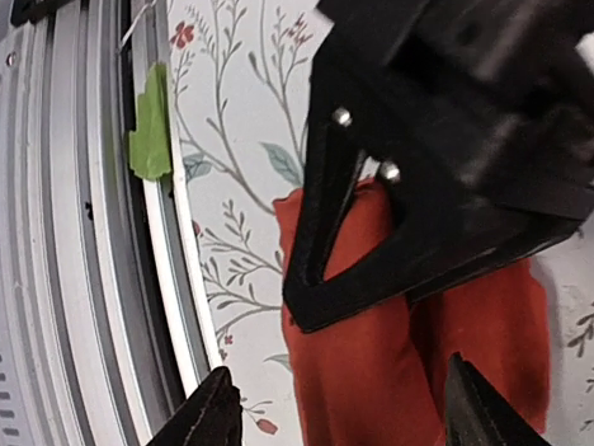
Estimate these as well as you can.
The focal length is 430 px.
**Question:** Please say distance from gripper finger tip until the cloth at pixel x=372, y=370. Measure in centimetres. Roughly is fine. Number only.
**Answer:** 2

